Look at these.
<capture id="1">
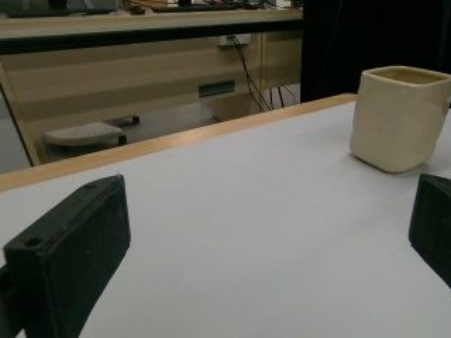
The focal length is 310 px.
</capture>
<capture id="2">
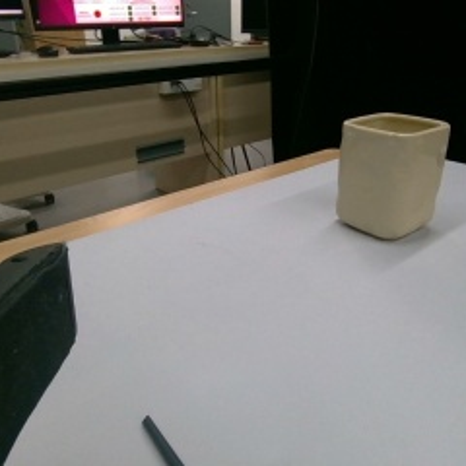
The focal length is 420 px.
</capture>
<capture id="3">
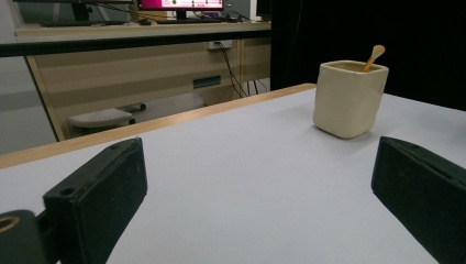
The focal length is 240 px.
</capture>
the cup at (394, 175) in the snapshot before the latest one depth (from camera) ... 37.8 cm
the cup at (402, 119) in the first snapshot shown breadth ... 9.8 cm
